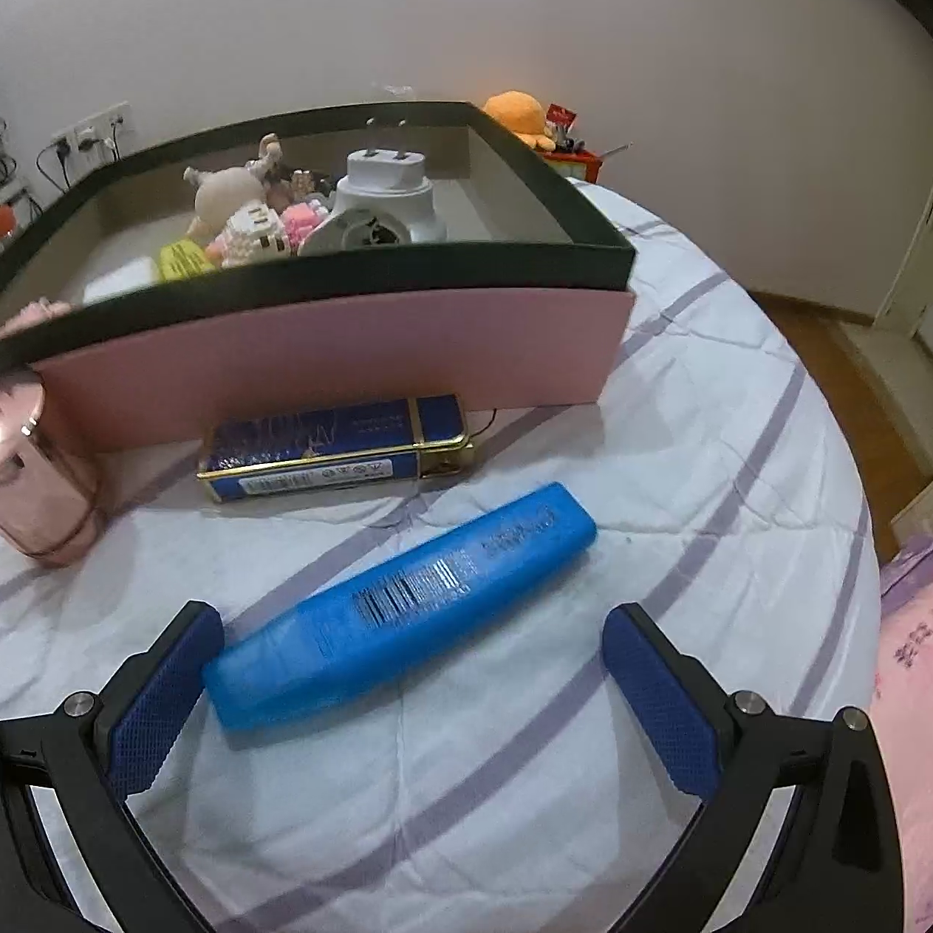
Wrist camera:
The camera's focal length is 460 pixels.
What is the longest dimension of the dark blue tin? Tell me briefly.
Approximately 7.9 centimetres.
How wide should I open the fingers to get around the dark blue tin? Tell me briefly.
Around 2.3 centimetres, I'd say.
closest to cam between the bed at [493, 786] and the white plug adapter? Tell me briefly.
The bed, by the look of it.
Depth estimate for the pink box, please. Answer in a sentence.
The camera is 12.0 centimetres from the pink box.
